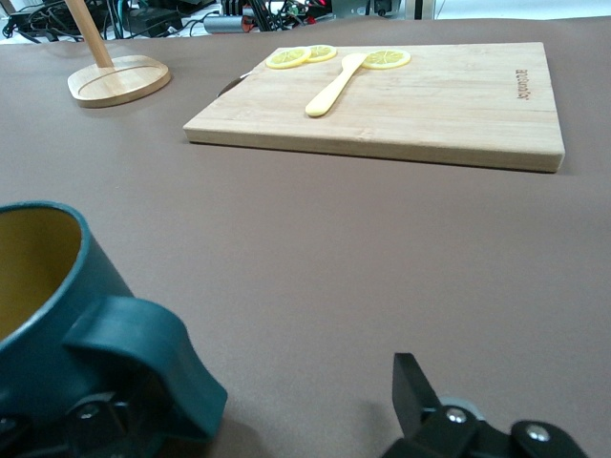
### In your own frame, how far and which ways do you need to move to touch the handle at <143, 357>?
Left: 1.4 in, then up: 1.3 in, then back: 2.3 in

